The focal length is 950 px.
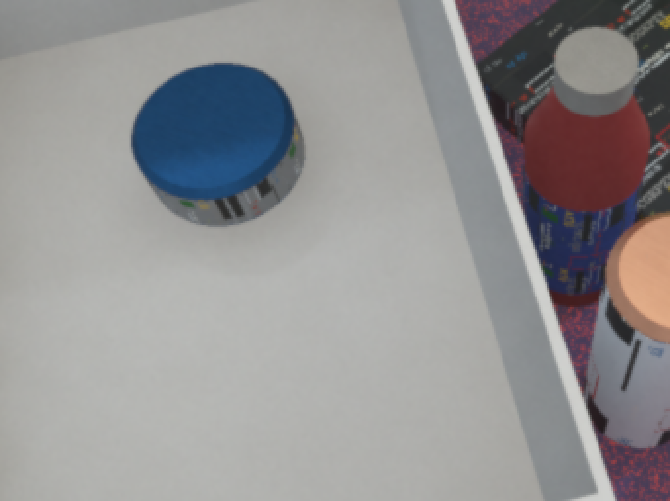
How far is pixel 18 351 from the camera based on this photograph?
0.503 m

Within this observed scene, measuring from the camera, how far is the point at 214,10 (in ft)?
1.938

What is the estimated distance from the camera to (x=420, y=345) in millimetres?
466

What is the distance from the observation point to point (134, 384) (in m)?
0.482

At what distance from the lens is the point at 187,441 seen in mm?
463

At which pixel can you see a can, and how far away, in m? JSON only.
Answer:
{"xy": [665, 325], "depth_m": 0.312}

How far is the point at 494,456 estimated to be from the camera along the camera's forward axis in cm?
43.2

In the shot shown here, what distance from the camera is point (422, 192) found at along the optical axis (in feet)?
1.664

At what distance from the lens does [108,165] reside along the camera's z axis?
21.62 inches
